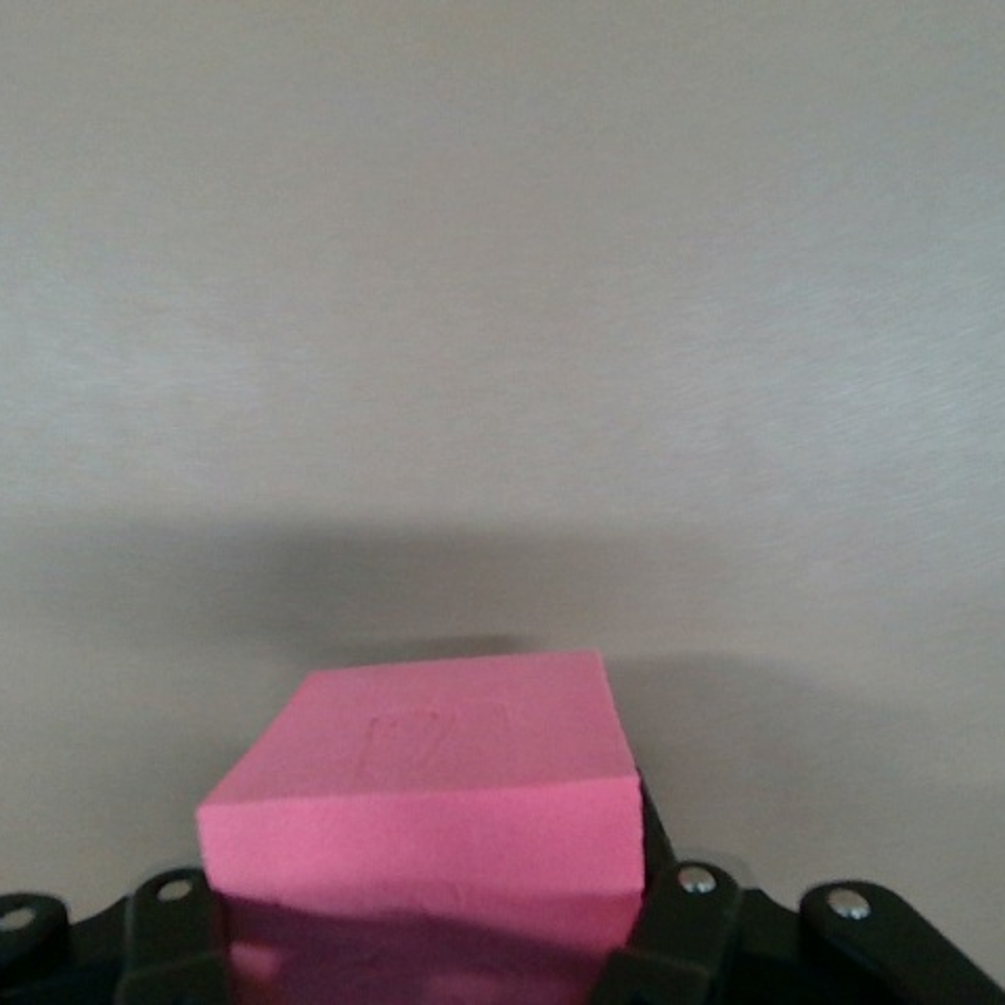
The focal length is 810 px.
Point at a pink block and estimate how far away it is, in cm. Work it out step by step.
Location: (426, 838)
Endpoints: (201, 850), (640, 824)
Apparent size = sqrt((640 - 201)**2 + (850 - 824)**2) = 440 px
Actual size ~ 5.8 cm
Depth = focal length * actual size / apparent size = 810 * 5.8 / 440 = 10.7 cm
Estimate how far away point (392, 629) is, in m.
0.21
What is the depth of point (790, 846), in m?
0.20
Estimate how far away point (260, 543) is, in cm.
21.7
